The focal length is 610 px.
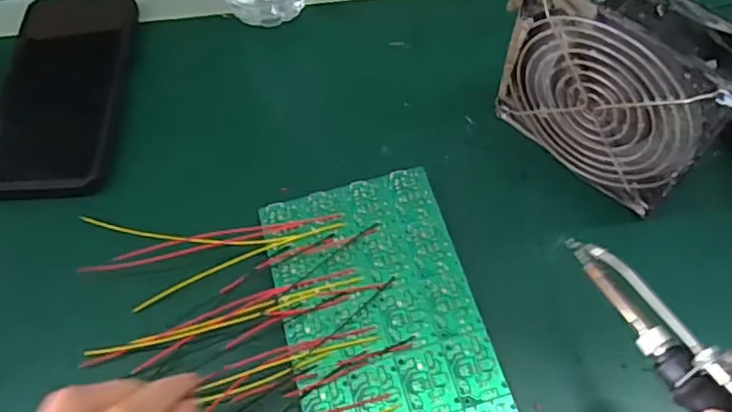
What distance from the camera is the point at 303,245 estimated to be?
1.154ft

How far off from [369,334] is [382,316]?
0.012 meters

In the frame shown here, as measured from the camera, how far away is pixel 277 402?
31.0 cm

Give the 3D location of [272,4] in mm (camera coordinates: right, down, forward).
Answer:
(-71, -153, 456)

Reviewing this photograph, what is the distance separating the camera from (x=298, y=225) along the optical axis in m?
0.359

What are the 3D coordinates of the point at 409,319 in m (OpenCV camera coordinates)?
(0.024, 0.061, 0.330)

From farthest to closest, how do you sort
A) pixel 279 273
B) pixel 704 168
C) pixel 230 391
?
pixel 704 168 > pixel 279 273 > pixel 230 391

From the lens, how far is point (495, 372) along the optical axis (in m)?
0.316

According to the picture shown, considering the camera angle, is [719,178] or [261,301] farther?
[719,178]

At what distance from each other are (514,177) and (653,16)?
131mm

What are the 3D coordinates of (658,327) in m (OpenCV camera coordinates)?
(0.131, 0.054, 0.273)

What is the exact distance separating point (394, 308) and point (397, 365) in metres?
0.031

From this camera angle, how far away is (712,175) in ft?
1.243

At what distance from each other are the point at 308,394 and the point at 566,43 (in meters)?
0.226

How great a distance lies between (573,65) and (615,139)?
5.0cm

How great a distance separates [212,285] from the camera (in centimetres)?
34.8

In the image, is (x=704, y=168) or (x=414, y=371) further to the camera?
(x=704, y=168)

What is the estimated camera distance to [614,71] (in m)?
0.307

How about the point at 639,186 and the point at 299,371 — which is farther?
the point at 639,186

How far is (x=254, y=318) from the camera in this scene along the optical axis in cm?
33.2

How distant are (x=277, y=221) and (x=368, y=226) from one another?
0.053 m

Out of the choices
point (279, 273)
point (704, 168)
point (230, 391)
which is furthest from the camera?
point (704, 168)

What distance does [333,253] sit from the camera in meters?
0.349
